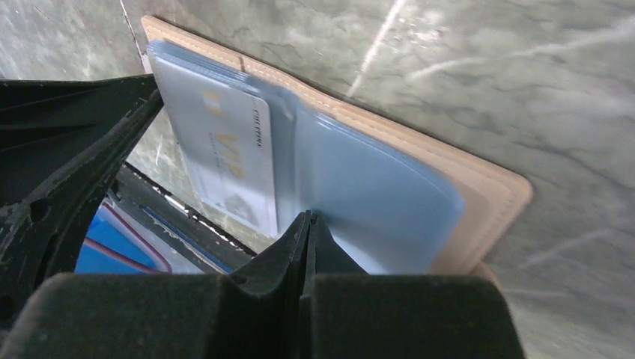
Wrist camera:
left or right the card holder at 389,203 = right
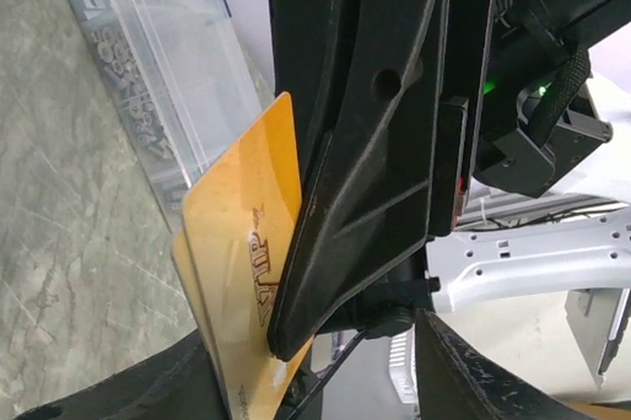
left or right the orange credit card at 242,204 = left
